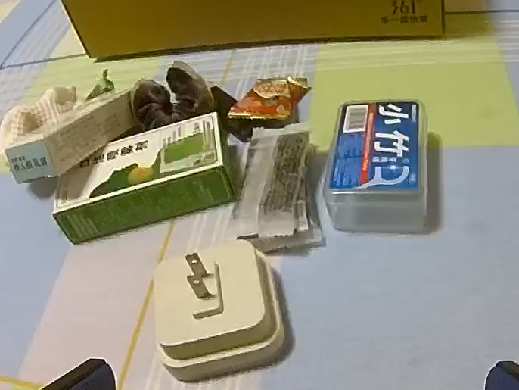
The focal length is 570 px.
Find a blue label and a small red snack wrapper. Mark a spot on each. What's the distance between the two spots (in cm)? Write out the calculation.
Blue label: pixel (379, 134), depth ≈ 32.6 cm
Small red snack wrapper: pixel (270, 100), depth ≈ 38.6 cm
Offset across the image ≈ 7.5 cm
Depth offset = 38.6 - 32.6 = 6.0 cm
Total distance = √(offset across the image² + depth offset²) = √(7.5² + 6.0²) = 9.6 cm
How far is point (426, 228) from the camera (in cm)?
31.8
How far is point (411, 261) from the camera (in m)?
0.305
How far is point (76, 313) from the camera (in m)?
0.320
